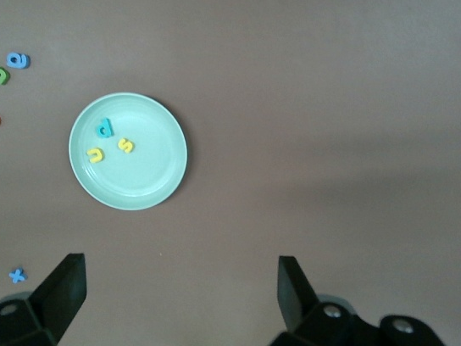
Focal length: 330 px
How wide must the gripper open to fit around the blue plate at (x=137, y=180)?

19.9 cm

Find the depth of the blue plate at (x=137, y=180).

57.0 cm

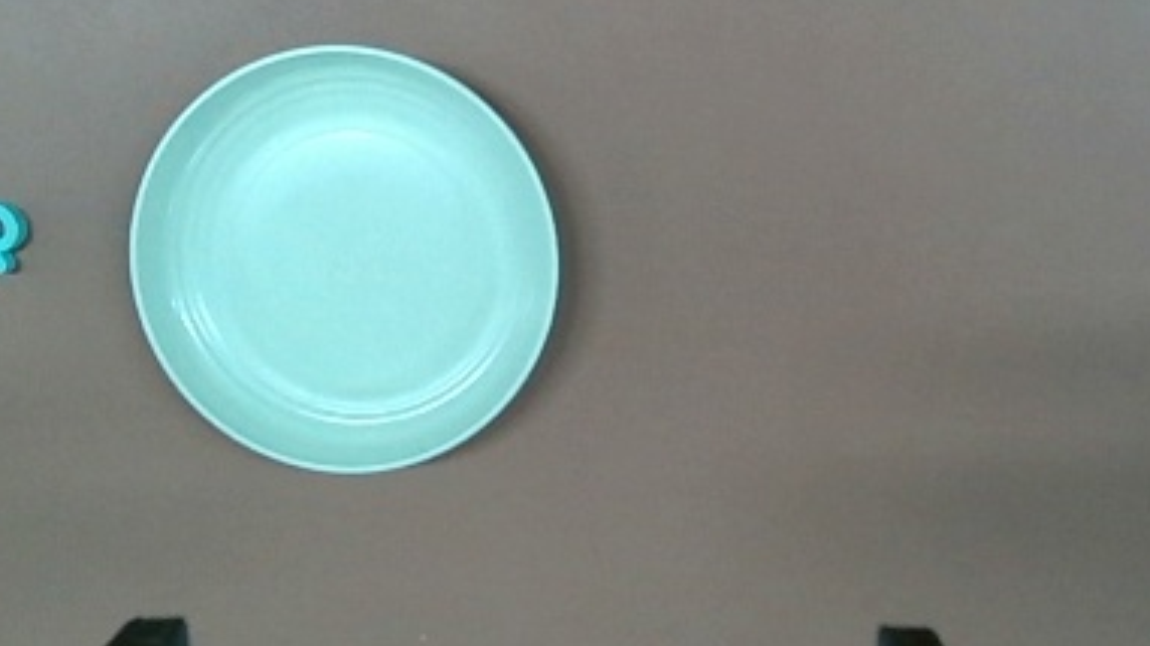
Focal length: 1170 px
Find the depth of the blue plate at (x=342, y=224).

54.9 cm

